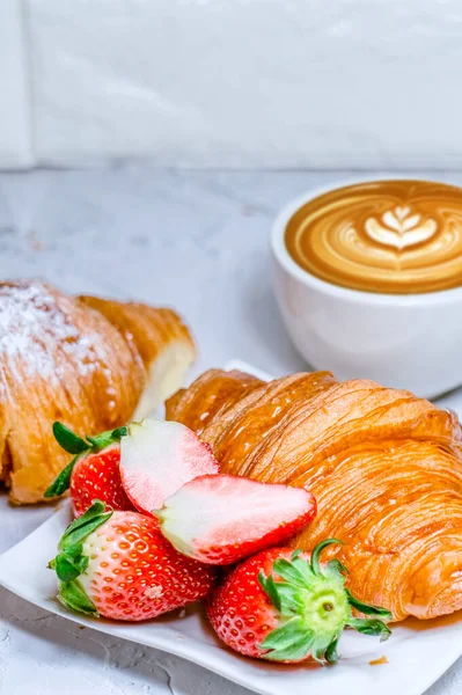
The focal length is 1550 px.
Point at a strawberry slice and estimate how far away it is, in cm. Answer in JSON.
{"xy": [233, 517], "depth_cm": 45.2}
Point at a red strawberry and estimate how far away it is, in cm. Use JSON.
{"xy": [288, 606], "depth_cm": 43.2}
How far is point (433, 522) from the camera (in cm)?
46.8
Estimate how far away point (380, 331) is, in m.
0.59
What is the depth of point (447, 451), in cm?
50.0
